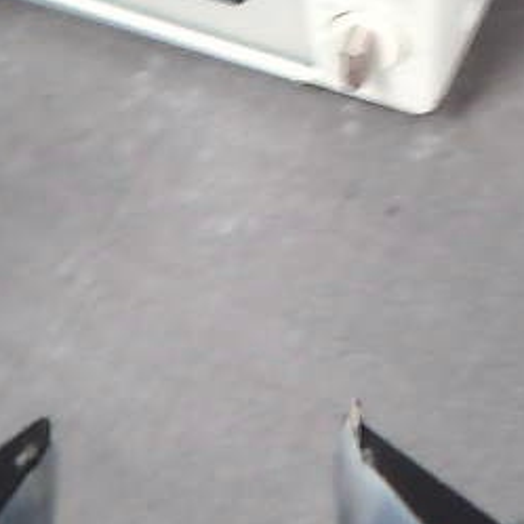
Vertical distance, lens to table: 44.9 centimeters.
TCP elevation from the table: 31.9 centimeters.
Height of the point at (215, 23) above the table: 4.7 centimeters.
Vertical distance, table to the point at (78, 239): 0.0 centimeters.
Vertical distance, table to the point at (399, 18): 10.1 centimeters.
